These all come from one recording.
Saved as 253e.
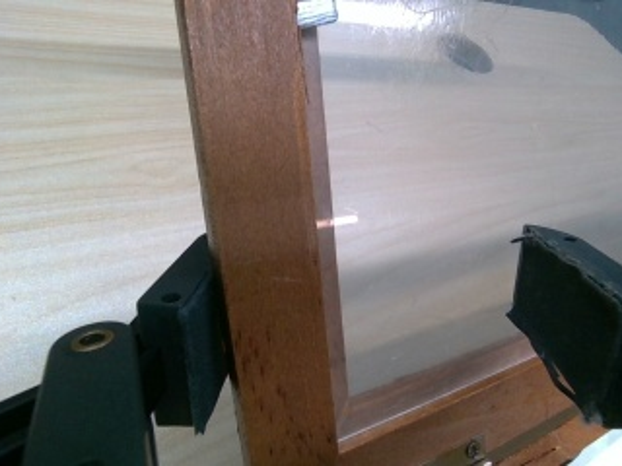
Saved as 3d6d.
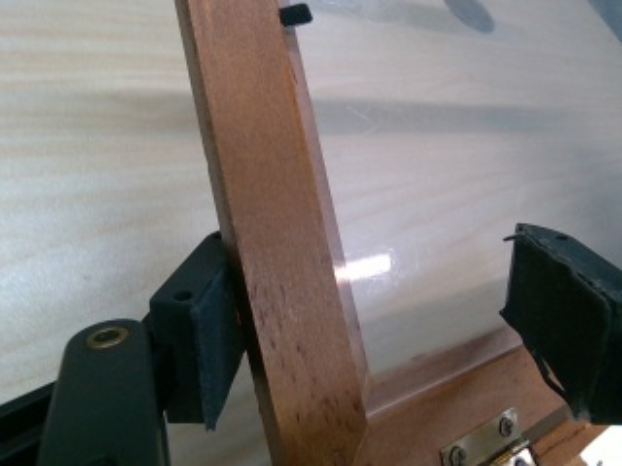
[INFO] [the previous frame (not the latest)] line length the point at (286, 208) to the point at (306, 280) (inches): 0.5
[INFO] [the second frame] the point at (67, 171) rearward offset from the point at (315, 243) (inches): 2.3
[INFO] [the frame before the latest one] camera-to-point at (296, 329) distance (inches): 2.9
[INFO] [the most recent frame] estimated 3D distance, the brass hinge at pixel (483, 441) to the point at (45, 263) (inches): 4.6
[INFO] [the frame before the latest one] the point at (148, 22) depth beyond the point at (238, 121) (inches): 6.5
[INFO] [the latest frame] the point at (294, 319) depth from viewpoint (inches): 2.8
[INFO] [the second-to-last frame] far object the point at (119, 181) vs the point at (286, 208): point at (119, 181)
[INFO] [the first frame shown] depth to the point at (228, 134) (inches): 2.8
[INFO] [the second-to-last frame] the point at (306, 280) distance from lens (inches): 2.9
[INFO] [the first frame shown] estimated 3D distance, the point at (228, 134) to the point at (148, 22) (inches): 8.1
